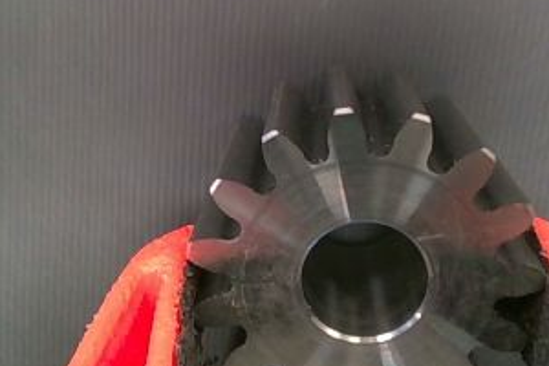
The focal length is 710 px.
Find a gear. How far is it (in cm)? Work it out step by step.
Pixel: (365, 268)
Edges: (214, 183), (523, 338)
Size in pixels = √((523 - 214)² + (338 - 183)²) = 346 px
Actual size ≈ 4.1 cm
Distance from the camera = focal length · actual size / size in pixels = 710 · 4.1 / 346 = 8.4 cm
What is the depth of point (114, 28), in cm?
10.8
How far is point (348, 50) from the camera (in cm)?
10.6
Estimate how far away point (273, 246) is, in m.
0.080
